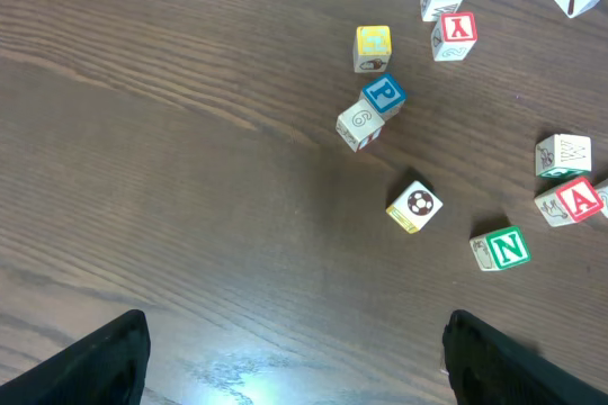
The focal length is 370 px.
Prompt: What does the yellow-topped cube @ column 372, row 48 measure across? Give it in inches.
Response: Maybe 1.3 inches.

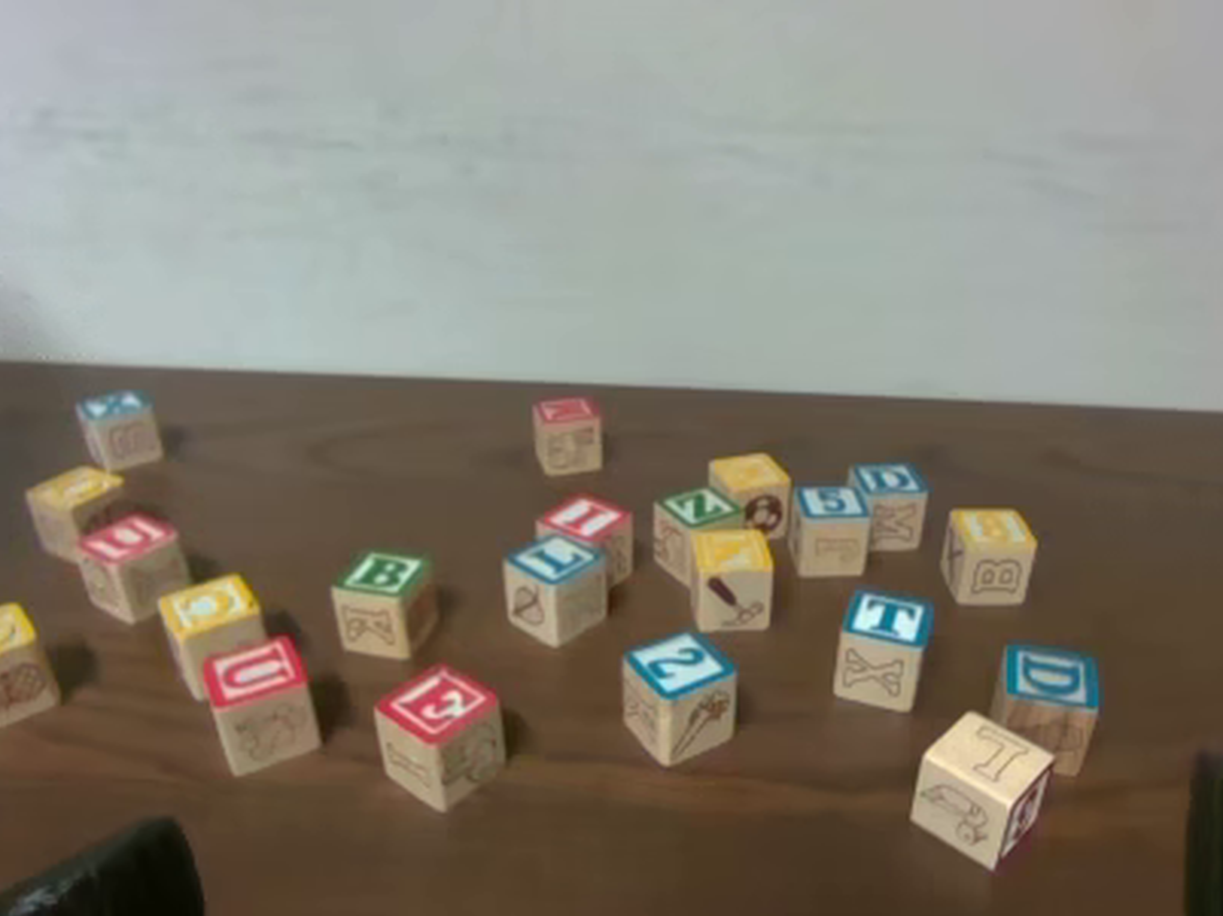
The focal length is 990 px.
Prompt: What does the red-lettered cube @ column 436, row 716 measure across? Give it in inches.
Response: Maybe 1.8 inches.

